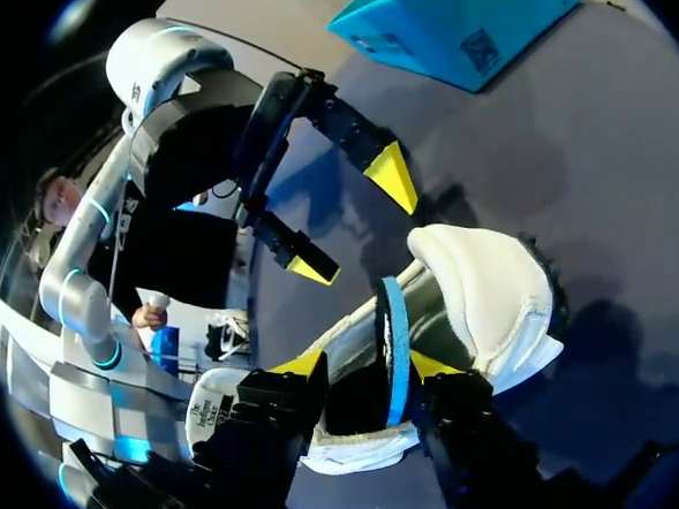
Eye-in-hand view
nearest pick (pixel x=525, y=82, pixel x=386, y=65): pixel x=525, y=82
depth gap pixel x=251, y=340 vs pixel x=526, y=105: 38.8 centimeters
range pixel x=526, y=105 to pixel x=543, y=197: 10.3 centimeters
dist pixel x=251, y=340 to pixel x=480, y=106: 61.2 centimeters
depth to pixel x=536, y=108: 13.4 centimeters
distance from pixel x=536, y=108 to pixel x=386, y=65: 34.9 centimeters
camera depth of pixel x=543, y=197: 12.8 centimeters
